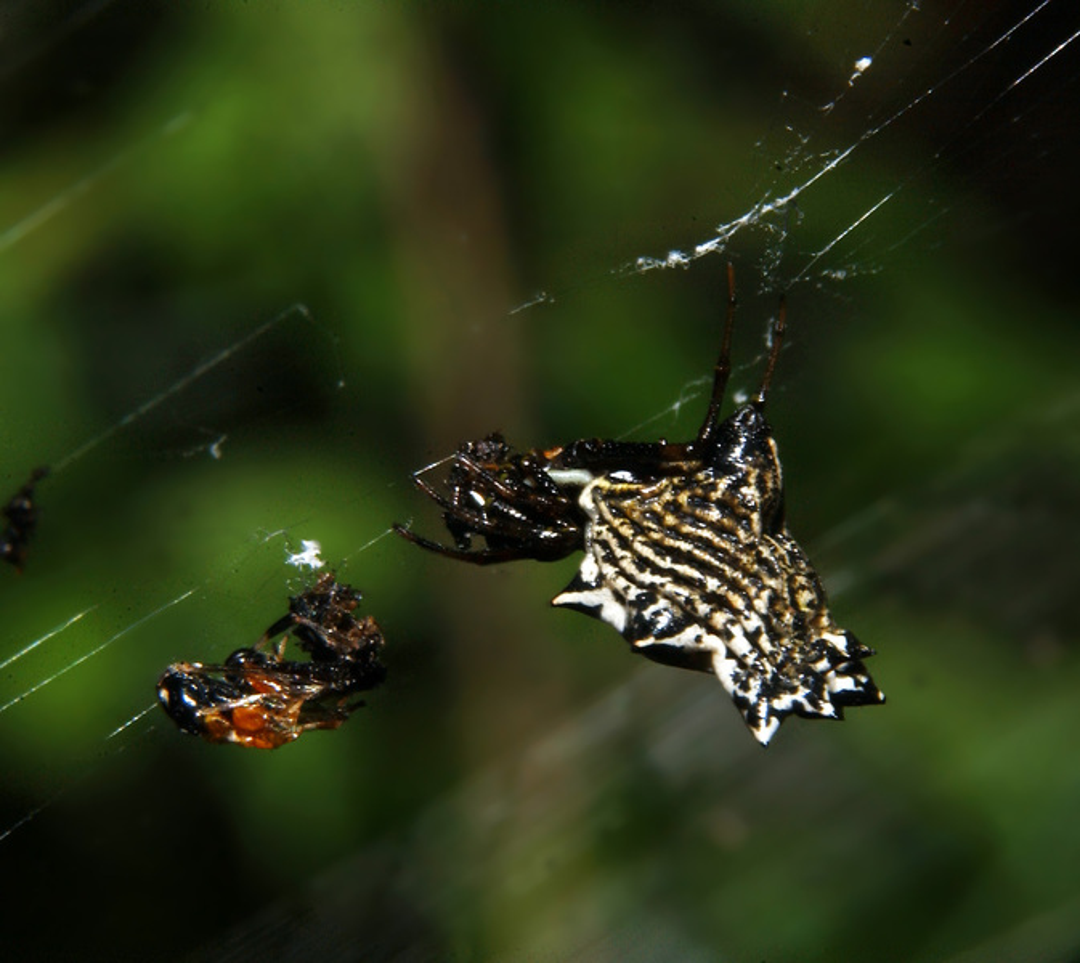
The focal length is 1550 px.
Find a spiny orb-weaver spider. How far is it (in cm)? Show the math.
Location: (674, 549)
Edges: (467, 443), (881, 694)
Size in the image = √((881 − 467)² + (694 − 443)²) = 484 px
Real size ≈ 1.1 cm
Depth = focal length × real size / size in the image = 1550 × 1.1 / 484 = 3.5 cm
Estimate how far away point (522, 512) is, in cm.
3.7
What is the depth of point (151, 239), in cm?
4.5
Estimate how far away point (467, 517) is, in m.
0.037
